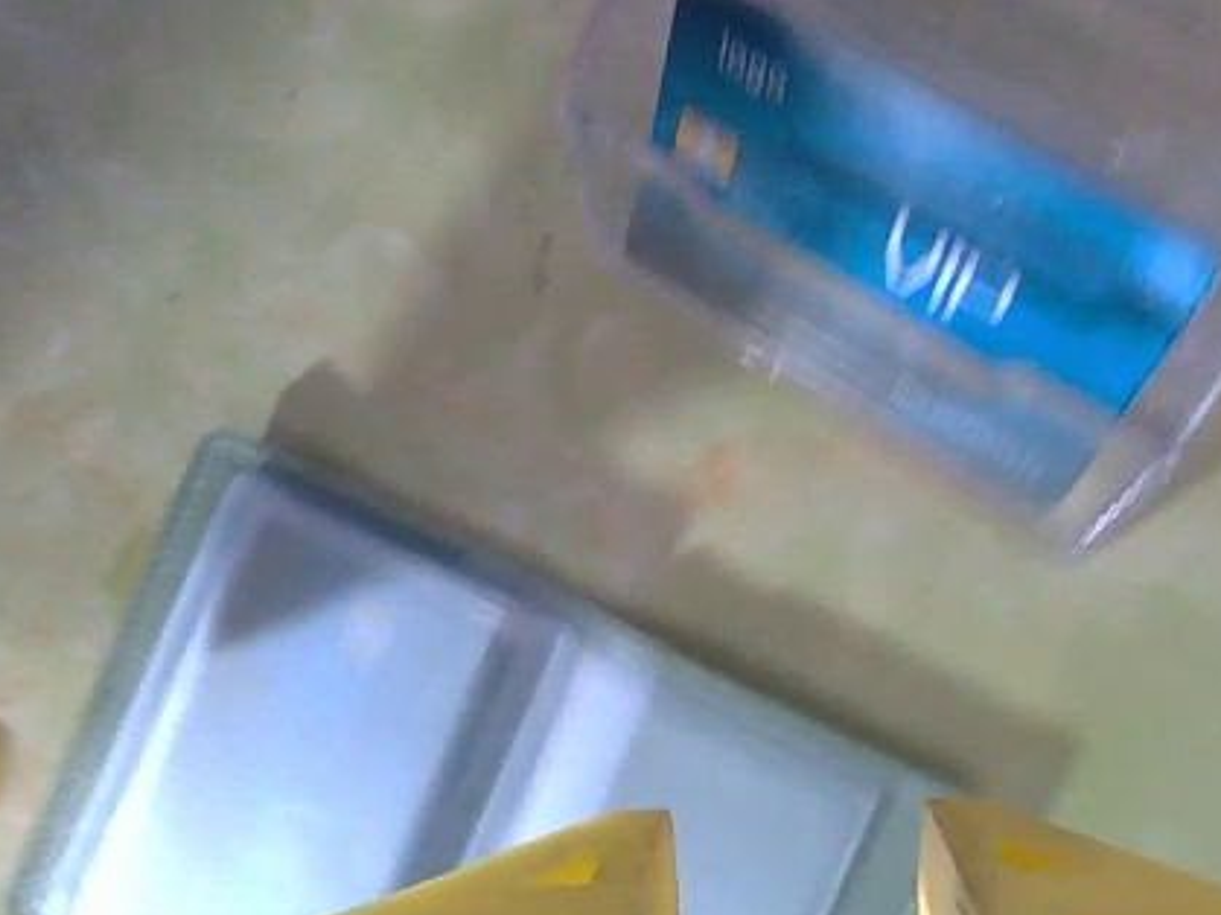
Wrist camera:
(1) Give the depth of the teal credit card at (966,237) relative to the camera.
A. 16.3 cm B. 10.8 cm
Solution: A. 16.3 cm
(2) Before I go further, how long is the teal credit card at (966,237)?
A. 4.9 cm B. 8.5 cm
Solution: B. 8.5 cm
